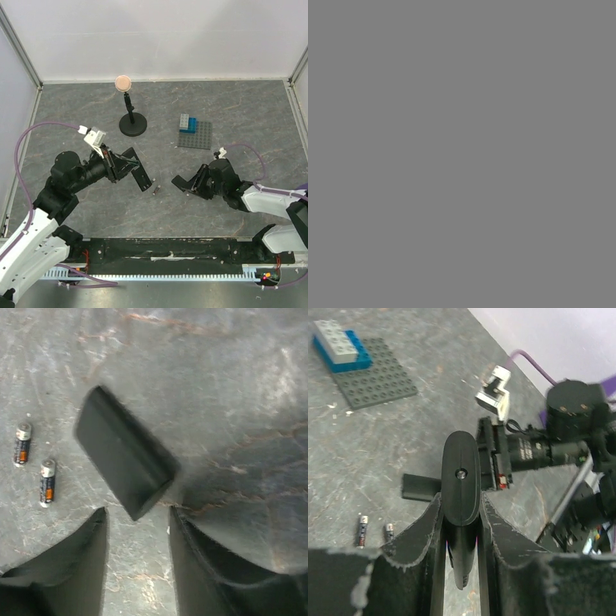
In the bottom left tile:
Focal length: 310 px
how much further forward from the gripper tips to the black cover at x=125, y=452
Options: 0.040 m | 0.022 m | 0.071 m
=> 0.022 m
How far to the left or right of where the gripper is pointing is the black cover at x=125, y=452 in m?
=> 0.006 m to the left
